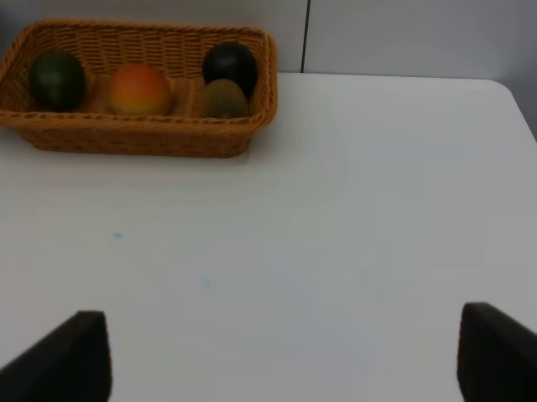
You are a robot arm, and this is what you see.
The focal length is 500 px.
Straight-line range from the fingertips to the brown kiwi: 15 inches.
